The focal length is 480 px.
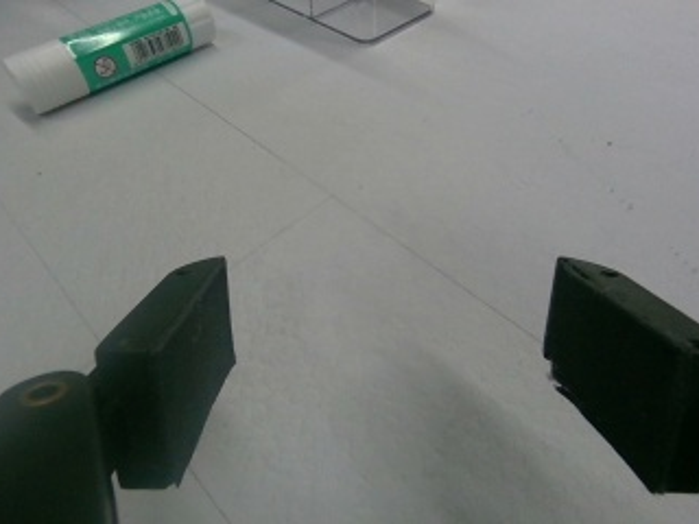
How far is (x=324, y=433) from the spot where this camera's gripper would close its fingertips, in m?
0.041

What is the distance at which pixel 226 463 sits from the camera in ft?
0.394

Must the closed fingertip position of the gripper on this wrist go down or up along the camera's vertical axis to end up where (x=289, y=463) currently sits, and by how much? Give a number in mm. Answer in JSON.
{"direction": "down", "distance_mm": 43}

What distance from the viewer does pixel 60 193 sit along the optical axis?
18.4 centimetres

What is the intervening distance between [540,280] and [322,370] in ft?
0.249

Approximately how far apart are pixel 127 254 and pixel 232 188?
0.148 ft

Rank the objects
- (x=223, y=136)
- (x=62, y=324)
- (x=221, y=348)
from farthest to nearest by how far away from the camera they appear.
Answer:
(x=223, y=136) → (x=62, y=324) → (x=221, y=348)

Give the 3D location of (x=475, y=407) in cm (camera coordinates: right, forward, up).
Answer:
(3.4, 12.8, -3.9)

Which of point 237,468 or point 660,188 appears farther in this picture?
point 660,188

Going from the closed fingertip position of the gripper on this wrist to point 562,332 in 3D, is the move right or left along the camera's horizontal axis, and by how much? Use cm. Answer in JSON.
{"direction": "right", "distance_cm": 3.4}

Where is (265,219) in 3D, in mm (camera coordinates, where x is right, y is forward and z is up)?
(-30, 172, 15)

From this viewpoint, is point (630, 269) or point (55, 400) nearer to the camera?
point (55, 400)

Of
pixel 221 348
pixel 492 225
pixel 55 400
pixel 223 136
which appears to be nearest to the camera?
pixel 55 400

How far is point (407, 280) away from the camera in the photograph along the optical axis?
154 millimetres

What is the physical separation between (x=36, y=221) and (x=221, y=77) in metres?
0.109

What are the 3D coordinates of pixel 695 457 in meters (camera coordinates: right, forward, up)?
(0.051, 0.069, -0.029)

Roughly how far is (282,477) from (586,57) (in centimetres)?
23.6

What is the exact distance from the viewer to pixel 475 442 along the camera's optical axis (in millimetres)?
122

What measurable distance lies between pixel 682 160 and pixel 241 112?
0.185 meters

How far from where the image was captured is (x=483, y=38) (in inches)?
9.76

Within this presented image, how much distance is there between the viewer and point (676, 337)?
69 mm

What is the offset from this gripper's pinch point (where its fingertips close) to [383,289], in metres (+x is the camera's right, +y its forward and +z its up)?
(0.003, 0.040, 0.000)

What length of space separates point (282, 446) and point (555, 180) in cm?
13.8

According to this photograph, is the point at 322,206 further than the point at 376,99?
No

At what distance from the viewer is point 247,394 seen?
0.131 meters

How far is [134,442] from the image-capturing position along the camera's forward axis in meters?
0.068

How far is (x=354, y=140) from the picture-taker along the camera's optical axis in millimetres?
199
